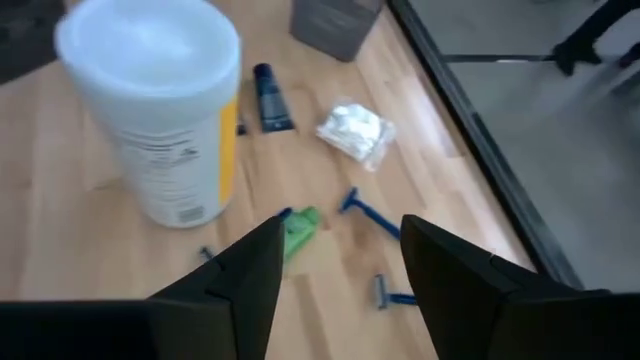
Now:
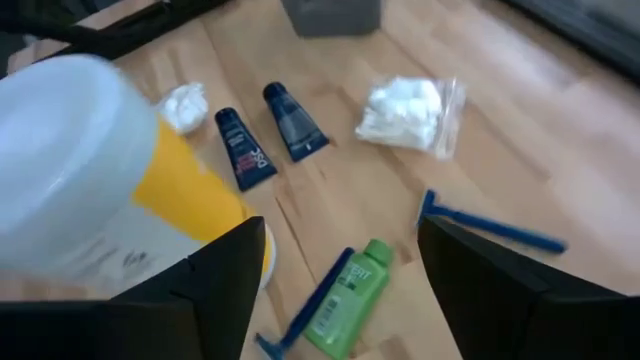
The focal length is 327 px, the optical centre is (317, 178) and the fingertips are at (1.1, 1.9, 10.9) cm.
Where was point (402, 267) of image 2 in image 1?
[323, 231]
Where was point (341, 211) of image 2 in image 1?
[289, 180]
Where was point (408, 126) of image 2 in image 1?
[354, 141]
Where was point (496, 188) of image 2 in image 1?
[394, 202]
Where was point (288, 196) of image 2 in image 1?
[251, 155]
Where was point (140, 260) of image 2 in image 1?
[190, 154]
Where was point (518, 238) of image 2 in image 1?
[398, 235]
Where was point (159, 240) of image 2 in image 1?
[209, 146]
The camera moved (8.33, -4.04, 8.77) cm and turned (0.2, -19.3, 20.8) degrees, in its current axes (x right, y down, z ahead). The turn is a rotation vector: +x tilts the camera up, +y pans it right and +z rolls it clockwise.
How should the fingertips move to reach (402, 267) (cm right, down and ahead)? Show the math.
Match in image 1: (323, 231)
Lens distortion: small
Corrected for the turn = (323, 231) rotated by (-0.2, 19.3, -20.8) degrees = (457, 209)
Disparity in y = 209 - 267 = -58 px
Pixels from centre = 209 - 178 = 31 px
Depth = (focal length · move down - pixels from centre · move ahead) / disparity = (327 · (-4.04) - 31 · 8.77) / (-58) = (-1321.08 - 271.87) / (-58) = -1592.95 / (-58) = 27.5 cm
Right of the camera = (x - centre x) · depth / focal length = (402 - 317) · 27.5 / 327 = 7.1 cm
Down from the camera = (y - centre y) · depth / focal length = (267 - 178) · 27.5 / 327 = 7.5 cm
Offset = (right, down, depth) - fingertips = (7.1, 7.5, 27.5) - (1.1, 1.9, 10.9) = (6.0, 5.6, 16.6) cm
Would closing now pinch that exact spot? no
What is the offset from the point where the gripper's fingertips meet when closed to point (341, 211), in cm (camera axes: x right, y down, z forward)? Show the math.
Match in image 1: (289, 180)
Lens distortion: small
Corrected for the turn = (289, 180) rotated by (-0.2, 19.3, -20.8) degrees = (401, 171)
Disparity in x = 401 - 341 = 60 px
Pixels from centre = 401 - 317 = 84 px
Depth = (focal length · move right - pixels from centre · move ahead) / disparity = (327 · 8.33 - 84 · 8.77) / 60 = (2723.91 - 736.68) / 60 = 1987.23 / 60 = 33.1 cm
Right of the camera = (x - centre x) · depth / focal length = (341 - 317) · 33.1 / 327 = 2.4 cm
Down from the camera = (y - centre y) · depth / focal length = (211 - 178) · 33.1 / 327 = 3.3 cm
Offset = (right, down, depth) - fingertips = (2.4, 3.3, 33.1) - (1.1, 1.9, 10.9) = (1.3, 1.4, 22.2) cm
Would closing now pinch that exact spot? no
